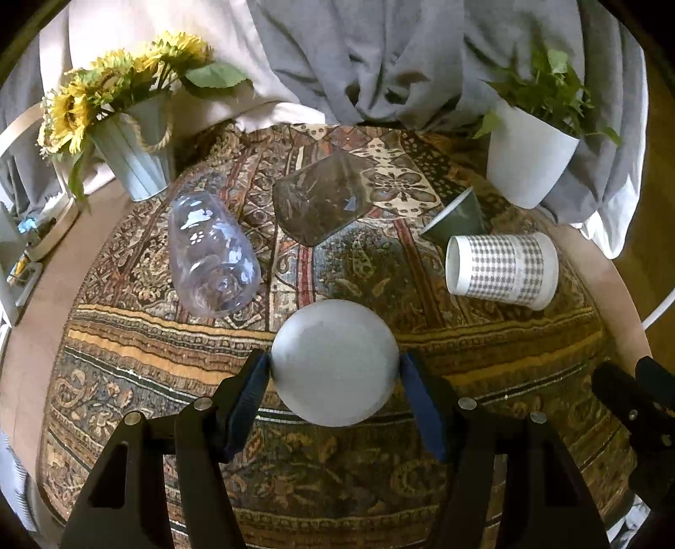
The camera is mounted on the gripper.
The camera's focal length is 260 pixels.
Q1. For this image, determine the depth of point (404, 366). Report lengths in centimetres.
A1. 10.4 centimetres

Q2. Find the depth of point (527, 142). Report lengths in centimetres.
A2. 23.1 centimetres

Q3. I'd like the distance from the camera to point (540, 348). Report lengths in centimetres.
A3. 18.0 centimetres

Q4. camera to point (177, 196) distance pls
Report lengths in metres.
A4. 0.321 metres

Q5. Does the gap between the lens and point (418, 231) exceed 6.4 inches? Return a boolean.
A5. true

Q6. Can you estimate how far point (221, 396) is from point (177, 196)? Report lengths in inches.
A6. 14.1 inches

